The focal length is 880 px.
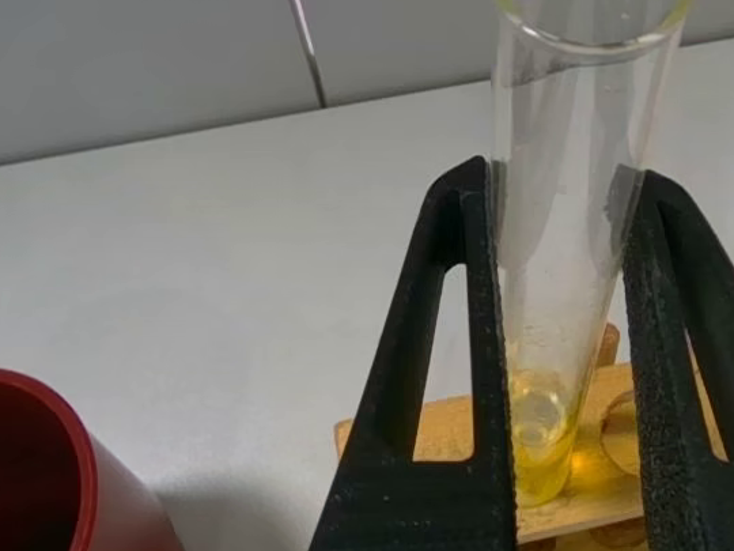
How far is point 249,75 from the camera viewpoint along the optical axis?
1.239 ft

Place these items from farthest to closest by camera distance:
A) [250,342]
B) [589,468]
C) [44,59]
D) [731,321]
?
[44,59], [250,342], [589,468], [731,321]

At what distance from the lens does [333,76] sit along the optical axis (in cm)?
38.2

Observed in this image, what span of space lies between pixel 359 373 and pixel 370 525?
0.790 feet

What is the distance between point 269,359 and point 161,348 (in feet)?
0.14

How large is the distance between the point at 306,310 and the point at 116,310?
0.07m

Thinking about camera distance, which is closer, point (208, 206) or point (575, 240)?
point (575, 240)

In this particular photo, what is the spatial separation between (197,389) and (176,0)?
14.7 centimetres

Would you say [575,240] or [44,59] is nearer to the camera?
[575,240]

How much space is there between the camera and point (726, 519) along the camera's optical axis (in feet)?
0.24

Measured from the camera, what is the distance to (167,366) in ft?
1.10

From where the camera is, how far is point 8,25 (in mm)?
344

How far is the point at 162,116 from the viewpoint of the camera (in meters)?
0.39

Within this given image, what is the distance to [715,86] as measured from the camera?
1.196 feet

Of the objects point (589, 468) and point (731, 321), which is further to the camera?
point (589, 468)

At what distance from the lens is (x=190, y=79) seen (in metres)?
0.38

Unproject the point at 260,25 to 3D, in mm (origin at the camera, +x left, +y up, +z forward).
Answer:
(42, 101, 355)

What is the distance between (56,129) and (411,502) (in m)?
0.35

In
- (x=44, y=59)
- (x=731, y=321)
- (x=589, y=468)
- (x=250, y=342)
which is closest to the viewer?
(x=731, y=321)

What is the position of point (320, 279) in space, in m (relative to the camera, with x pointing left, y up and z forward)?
(0.017, -0.001, 0.344)

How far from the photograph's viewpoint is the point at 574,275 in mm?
120

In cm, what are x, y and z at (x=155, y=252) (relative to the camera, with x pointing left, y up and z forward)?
(8.3, 1.0, 36.3)

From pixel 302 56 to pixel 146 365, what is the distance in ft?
0.46
